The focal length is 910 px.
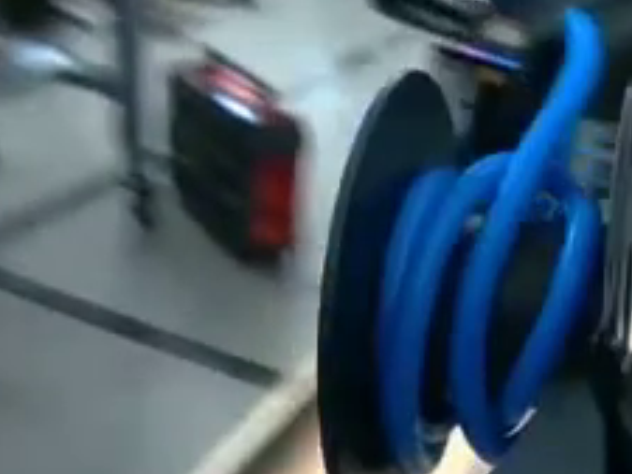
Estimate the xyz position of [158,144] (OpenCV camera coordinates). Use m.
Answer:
(-0.438, -0.270, 2.843)

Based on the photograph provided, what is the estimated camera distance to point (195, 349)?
216.1 cm

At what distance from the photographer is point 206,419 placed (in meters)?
1.955

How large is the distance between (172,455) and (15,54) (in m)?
1.246

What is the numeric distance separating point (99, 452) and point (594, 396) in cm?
186.1

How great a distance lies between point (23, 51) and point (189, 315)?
87.4 cm

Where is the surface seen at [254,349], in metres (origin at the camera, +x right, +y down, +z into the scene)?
(-0.131, 0.259, 2.173)

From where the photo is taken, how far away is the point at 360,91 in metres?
3.705

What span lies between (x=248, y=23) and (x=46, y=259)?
2.141 meters

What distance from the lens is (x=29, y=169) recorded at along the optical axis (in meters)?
2.887

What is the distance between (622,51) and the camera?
169mm

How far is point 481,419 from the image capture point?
12.1cm

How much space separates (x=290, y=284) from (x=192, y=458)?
0.679 meters

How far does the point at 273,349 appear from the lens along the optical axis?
2180 mm

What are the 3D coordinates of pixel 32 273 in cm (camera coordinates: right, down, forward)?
(-66.2, 9.1, 240.0)

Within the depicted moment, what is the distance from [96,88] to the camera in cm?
259.0

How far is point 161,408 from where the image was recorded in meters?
1.984
